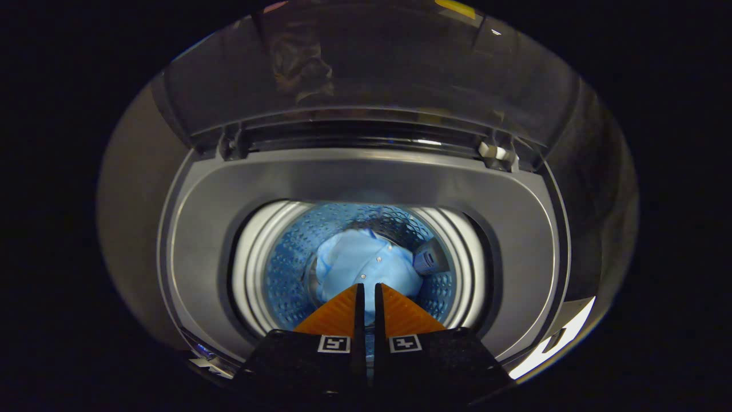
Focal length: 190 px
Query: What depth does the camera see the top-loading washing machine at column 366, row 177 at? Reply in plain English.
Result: Depth: 13.8 cm.
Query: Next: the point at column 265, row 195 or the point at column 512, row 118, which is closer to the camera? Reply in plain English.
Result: The point at column 512, row 118 is closer.
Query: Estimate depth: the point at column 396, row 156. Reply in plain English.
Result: It's roughly 12.3 cm from the lens.
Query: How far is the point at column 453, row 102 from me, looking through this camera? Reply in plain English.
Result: The point at column 453, row 102 sits about 9.8 cm away.
